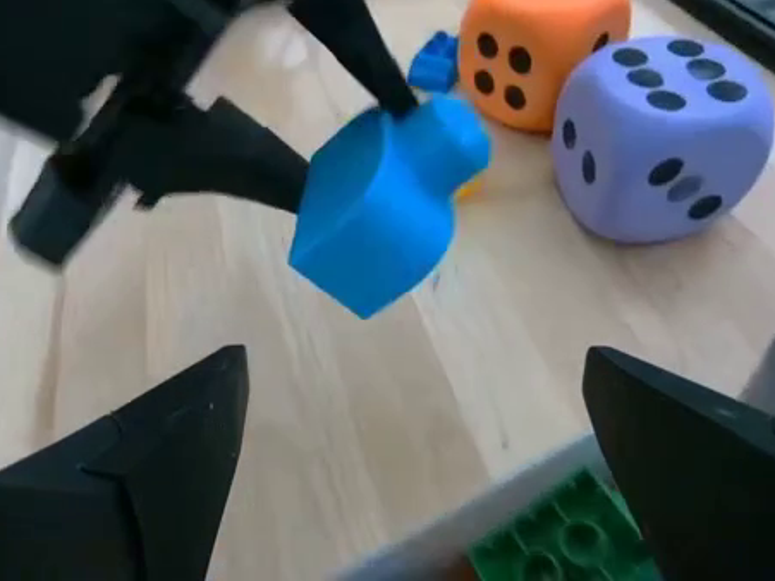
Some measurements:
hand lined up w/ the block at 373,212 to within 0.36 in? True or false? False.
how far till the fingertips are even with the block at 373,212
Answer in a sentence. Moving straight along its axis, the tool tip reaches the level of the block at 373,212 after 2.2 in.
